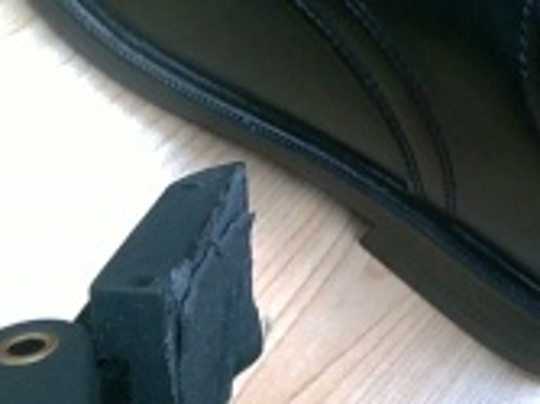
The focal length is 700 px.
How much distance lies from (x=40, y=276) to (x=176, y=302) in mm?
103

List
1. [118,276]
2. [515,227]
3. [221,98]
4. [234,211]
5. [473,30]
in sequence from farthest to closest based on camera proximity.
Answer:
[221,98], [515,227], [473,30], [234,211], [118,276]

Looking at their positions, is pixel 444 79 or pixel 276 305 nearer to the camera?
pixel 444 79

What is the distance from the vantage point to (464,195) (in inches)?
5.81

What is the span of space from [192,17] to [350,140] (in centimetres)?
4.5

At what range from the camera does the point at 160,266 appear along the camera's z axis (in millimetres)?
76

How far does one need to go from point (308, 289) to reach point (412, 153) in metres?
0.052

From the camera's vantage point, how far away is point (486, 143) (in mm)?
132

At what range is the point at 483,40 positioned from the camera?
120 millimetres

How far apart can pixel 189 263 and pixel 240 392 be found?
3.94 inches

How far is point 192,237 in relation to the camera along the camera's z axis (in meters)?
0.082

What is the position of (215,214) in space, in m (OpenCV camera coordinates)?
(-0.006, 0.002, 0.088)

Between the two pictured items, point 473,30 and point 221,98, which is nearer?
point 473,30

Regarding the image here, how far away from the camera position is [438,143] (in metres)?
0.141

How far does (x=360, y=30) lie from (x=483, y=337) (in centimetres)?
9.4

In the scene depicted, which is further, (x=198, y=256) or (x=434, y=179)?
(x=434, y=179)

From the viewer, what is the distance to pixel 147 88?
184mm

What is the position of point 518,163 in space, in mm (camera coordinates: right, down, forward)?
(48, -7, 129)

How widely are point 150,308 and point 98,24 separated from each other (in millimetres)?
124

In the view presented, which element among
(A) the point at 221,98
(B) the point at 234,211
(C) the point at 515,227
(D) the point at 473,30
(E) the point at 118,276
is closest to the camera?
(E) the point at 118,276

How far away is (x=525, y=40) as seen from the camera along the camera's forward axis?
0.377 ft

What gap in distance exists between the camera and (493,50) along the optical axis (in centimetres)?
11.9

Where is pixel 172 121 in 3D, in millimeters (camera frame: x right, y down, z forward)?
(-25, -21, 189)
